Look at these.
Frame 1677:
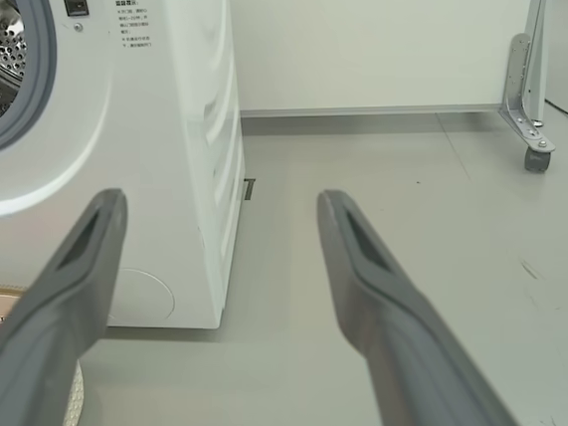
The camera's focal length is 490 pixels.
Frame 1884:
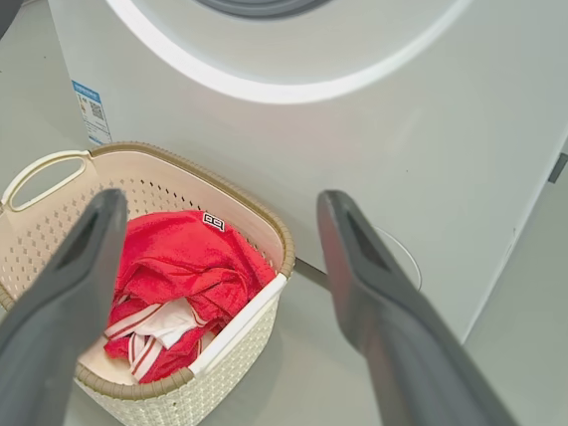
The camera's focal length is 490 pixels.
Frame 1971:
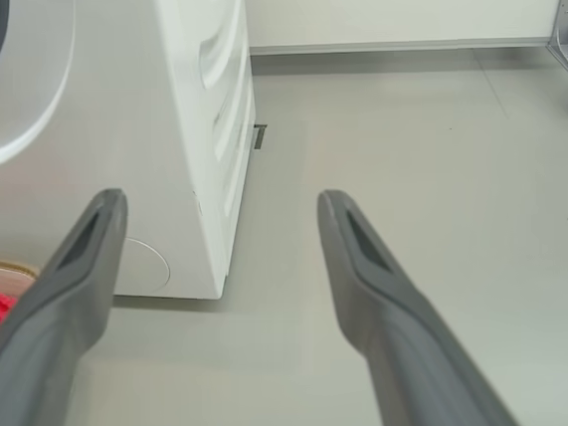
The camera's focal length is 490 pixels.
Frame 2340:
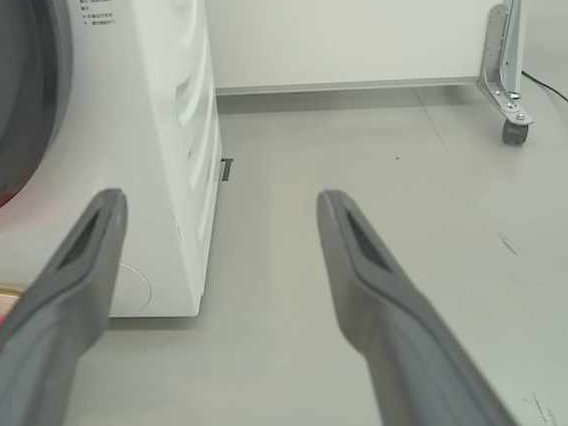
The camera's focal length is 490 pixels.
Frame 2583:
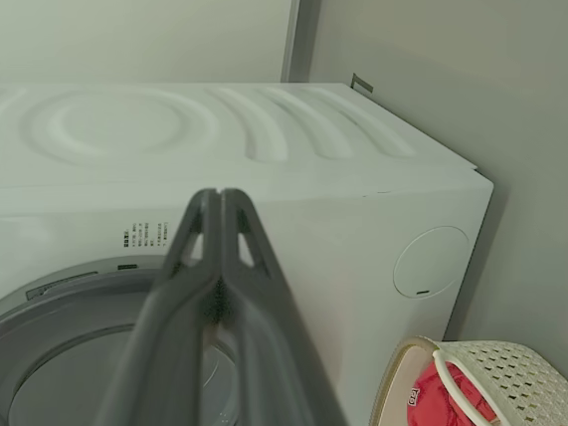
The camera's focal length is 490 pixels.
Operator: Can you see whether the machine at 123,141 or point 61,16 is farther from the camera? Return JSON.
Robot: {"answer": "point 61,16"}
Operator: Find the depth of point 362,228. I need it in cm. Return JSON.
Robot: {"answer_cm": 54.8}
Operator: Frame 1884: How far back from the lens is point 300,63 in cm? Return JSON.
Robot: {"answer_cm": 41.9}
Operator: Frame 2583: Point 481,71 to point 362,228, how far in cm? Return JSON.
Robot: {"answer_cm": 25.1}
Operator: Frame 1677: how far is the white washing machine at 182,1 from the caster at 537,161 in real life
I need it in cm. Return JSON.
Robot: {"answer_cm": 78.4}
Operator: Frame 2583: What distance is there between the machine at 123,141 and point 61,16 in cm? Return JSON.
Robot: {"answer_cm": 47.5}
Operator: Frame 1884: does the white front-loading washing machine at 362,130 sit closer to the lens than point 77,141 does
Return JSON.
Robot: {"answer": true}
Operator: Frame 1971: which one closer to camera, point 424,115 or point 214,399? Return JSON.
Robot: {"answer": "point 214,399"}
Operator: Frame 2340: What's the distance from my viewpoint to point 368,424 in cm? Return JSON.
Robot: {"answer_cm": 54.8}
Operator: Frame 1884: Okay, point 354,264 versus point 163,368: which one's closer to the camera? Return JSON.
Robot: {"answer": "point 354,264"}
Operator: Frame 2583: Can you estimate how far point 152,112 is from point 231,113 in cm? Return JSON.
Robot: {"answer_cm": 9.7}
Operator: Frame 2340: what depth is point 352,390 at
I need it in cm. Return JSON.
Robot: {"answer_cm": 58.0}
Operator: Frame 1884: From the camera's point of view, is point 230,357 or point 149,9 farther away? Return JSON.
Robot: {"answer": "point 149,9"}
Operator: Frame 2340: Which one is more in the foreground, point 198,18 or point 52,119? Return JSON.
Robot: {"answer": "point 52,119"}
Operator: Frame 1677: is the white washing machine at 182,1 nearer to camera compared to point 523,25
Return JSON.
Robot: {"answer": true}
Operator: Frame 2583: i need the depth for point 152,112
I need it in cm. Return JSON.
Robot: {"answer_cm": 56.2}
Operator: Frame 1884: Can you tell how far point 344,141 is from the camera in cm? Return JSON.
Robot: {"answer_cm": 42.3}
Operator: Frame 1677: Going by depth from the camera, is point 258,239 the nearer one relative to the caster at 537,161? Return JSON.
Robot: {"answer": true}
